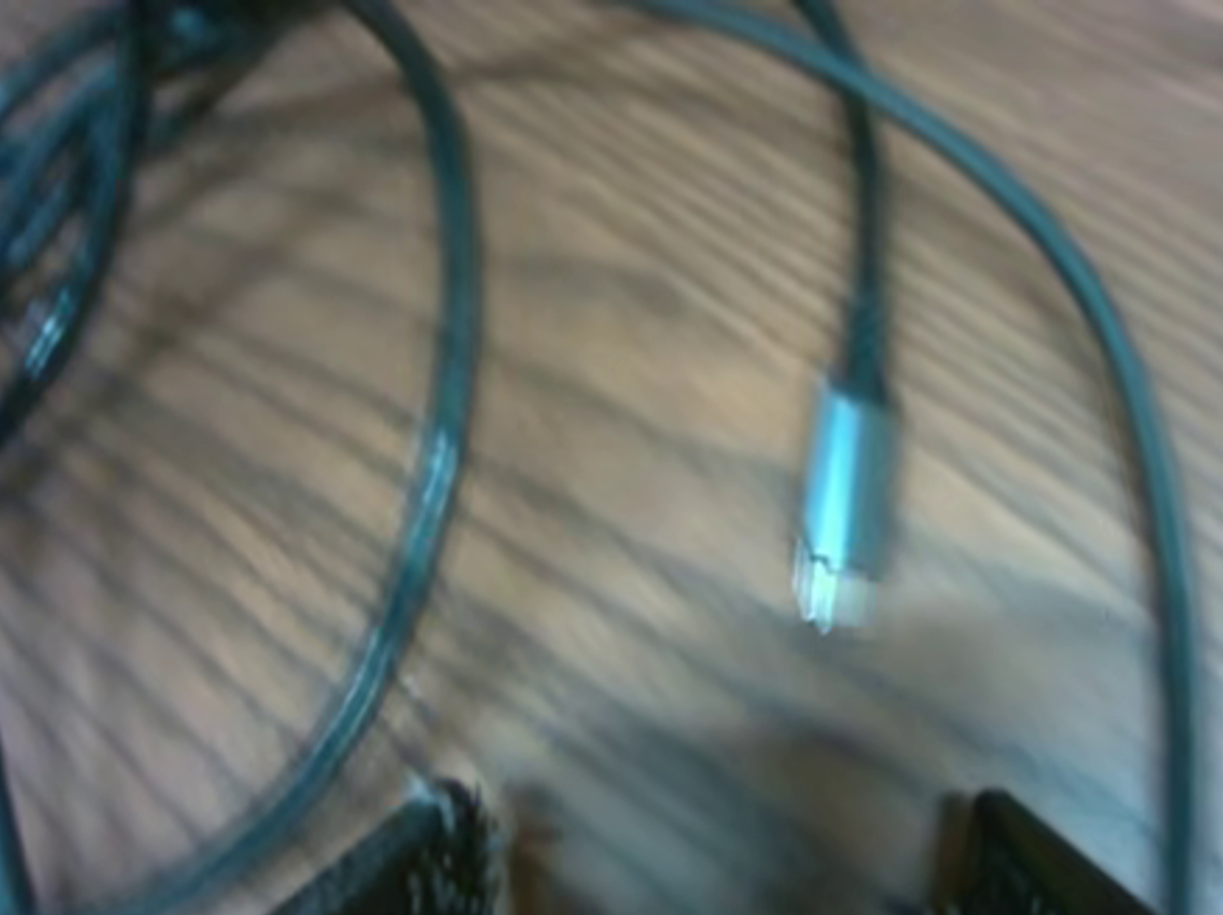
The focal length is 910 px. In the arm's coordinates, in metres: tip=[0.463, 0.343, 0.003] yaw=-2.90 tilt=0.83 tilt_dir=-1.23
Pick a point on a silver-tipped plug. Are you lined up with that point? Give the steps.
Silver-tipped plug: pixel (843, 533)
Spot straight below the gripper: (740, 836)
Error right in the picture ≈ 0.013 m
Error up in the picture ≈ 0.036 m
Picture right, in the arm's axes = (cos(yaw), sin(yaw)) = (cos(-2.90), sin(-2.90)) = (-0.971, -0.239)
Picture up, in the arm's axes = (-sin(yaw), cos(yaw)) = (0.239, -0.971)
Move = error right * picture right + error up * picture up = 0.013 * (-0.971, -0.239) + 0.036 * (0.239, -0.971) = (-0.004, -0.038) m
Goal = tip + move = (0.463, 0.343) + (-0.004, -0.038) = (0.459, 0.305) m
Distance to move = sqrt((-0.004)^2 + (-0.038)^2) = 0.038 m
Lined up (within 0.02 m)? 0.038 >= 0.02, so no
